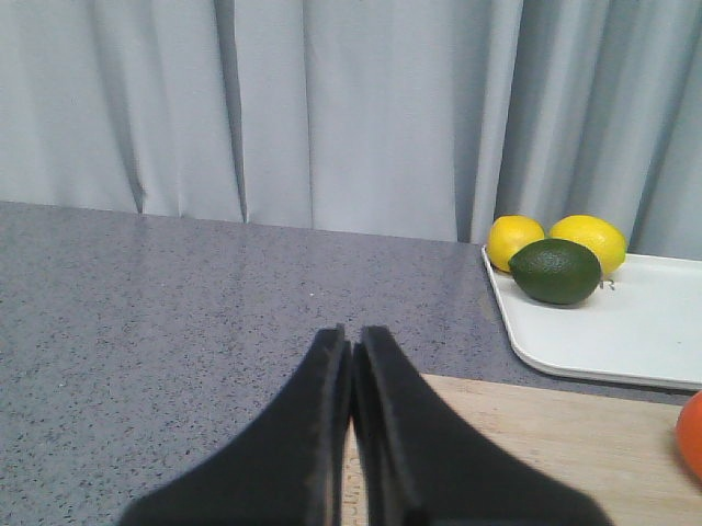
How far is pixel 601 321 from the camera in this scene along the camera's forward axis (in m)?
0.52

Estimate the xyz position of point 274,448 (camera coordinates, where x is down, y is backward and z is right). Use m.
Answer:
(0.028, -0.071, -0.010)

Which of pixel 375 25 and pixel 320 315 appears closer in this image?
pixel 320 315

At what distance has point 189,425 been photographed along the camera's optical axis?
358 mm

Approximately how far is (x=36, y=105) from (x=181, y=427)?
19.46 inches

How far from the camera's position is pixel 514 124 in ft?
2.20

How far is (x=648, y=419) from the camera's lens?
1.225 feet

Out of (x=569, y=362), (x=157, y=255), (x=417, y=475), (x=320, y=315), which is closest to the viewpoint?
(x=417, y=475)

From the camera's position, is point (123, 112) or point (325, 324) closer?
point (325, 324)

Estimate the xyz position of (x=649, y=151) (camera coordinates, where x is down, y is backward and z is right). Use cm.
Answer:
(-10.5, -65.3, 35.9)

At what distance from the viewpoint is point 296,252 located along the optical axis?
632mm

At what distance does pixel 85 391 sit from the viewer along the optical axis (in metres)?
0.38

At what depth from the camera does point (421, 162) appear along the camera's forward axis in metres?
0.66

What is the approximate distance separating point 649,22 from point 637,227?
0.26 m

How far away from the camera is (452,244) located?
688 mm

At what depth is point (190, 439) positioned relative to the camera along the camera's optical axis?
0.35m

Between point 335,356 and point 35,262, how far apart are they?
22.09 inches

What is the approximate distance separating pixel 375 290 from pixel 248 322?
0.14 metres

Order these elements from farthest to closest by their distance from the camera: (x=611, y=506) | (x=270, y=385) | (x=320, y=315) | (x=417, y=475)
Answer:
(x=320, y=315) → (x=270, y=385) → (x=611, y=506) → (x=417, y=475)

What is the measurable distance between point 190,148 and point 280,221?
14.3 cm

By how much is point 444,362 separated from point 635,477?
159 millimetres

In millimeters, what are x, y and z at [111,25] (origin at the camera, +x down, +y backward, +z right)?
(-241, -614, -272)
